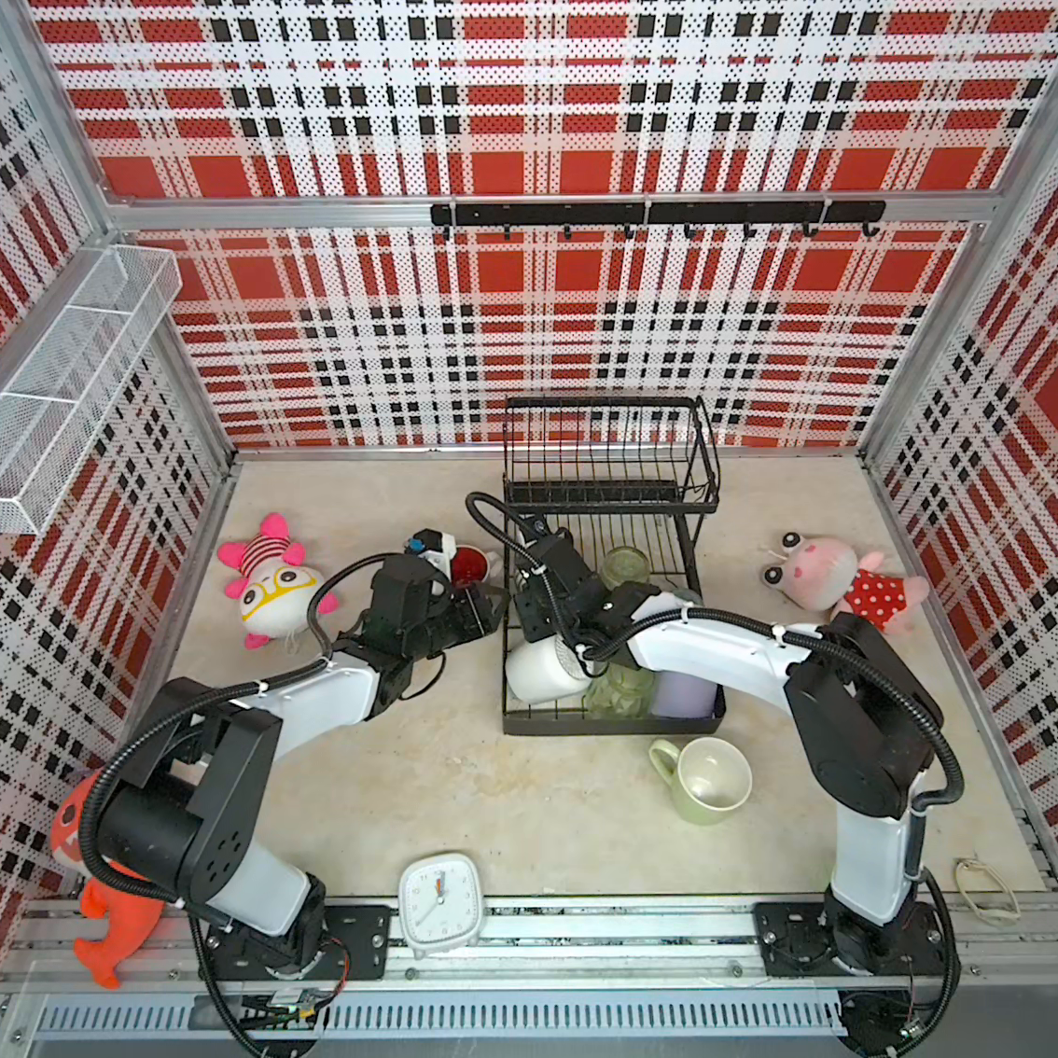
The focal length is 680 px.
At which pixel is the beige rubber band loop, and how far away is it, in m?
(1009, 916), 0.739 m
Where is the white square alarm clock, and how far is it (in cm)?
(439, 897), 75.4 cm
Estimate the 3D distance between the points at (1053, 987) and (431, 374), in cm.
113.8
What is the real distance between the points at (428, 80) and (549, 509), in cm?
52.8
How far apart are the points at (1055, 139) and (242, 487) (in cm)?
127.1
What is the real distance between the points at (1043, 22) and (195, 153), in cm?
101.4
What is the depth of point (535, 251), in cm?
98.7
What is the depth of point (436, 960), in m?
0.740
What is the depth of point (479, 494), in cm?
76.4
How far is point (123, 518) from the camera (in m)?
0.976
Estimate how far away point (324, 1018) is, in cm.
70.9
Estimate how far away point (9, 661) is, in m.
0.760
